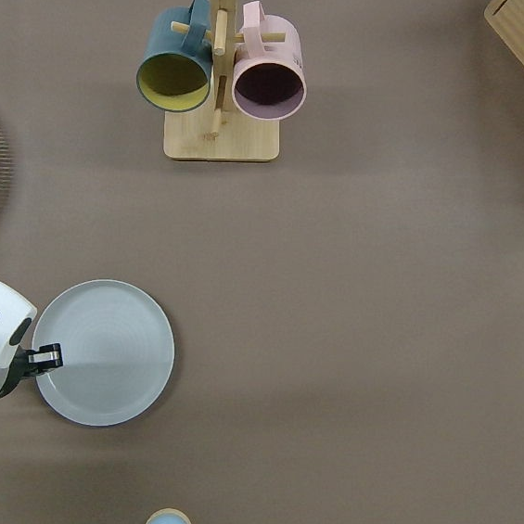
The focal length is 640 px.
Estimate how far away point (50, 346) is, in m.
0.745
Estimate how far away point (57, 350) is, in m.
0.744
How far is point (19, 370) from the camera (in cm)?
68.6
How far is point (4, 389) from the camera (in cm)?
67.4
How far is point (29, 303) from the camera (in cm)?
64.7
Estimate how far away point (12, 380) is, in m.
0.680
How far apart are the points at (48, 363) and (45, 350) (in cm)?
1.5
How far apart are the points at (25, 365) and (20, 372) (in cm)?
1.0
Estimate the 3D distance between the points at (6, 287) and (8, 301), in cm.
1.7
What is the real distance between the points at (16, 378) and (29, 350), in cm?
4.3
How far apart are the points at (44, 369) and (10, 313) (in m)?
0.156
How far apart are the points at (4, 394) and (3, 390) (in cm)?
1.5
